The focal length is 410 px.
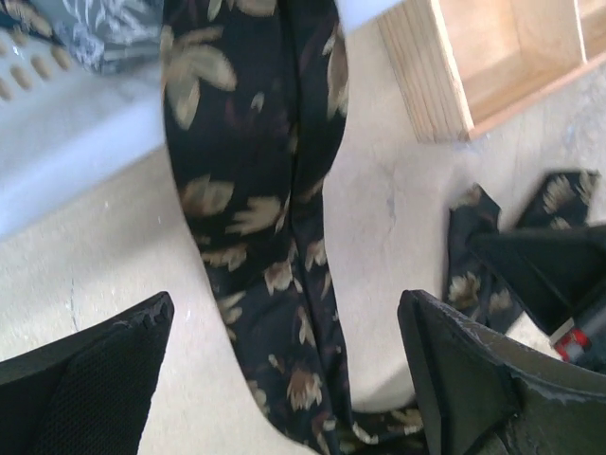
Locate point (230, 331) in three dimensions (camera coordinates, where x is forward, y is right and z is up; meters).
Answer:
(0.248, -0.044, -0.063)

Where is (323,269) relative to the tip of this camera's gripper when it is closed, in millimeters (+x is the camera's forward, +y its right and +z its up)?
(109, 16, 0)

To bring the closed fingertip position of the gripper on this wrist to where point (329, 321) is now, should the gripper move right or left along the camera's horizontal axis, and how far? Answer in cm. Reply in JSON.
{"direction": "right", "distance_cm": 2.1}

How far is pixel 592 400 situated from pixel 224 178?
0.110 metres

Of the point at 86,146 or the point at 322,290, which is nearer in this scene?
the point at 86,146

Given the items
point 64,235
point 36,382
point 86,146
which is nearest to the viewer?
point 36,382

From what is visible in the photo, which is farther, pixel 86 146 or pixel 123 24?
pixel 123 24

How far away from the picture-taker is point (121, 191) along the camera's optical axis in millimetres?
216

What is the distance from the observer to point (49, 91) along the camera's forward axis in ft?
0.630

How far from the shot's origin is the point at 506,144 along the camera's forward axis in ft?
1.034

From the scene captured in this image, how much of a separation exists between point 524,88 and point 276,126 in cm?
22.1

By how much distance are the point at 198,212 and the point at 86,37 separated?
0.081 metres

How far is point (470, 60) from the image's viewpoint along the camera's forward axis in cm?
28.5

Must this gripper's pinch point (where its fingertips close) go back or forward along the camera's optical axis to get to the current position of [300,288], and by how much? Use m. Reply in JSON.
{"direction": "forward", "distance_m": 0.103}

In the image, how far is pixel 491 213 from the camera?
0.277 metres

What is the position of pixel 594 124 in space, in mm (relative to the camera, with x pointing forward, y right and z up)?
(353, 260, 92)

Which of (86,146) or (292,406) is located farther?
(292,406)

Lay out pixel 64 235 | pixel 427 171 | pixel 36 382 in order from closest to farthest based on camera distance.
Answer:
pixel 36 382 < pixel 64 235 < pixel 427 171

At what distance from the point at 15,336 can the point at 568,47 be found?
0.375 m

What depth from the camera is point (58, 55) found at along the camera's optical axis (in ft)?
0.625

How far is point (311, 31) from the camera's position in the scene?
4.98 inches

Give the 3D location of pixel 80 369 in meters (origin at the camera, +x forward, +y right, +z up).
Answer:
(0.090, -0.049, -0.031)

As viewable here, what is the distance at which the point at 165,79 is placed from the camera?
12.0 centimetres

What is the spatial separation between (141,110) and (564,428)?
0.123m

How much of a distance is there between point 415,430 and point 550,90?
0.251 meters

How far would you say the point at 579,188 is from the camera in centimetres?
33.7

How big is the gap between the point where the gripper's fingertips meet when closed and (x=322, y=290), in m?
0.114
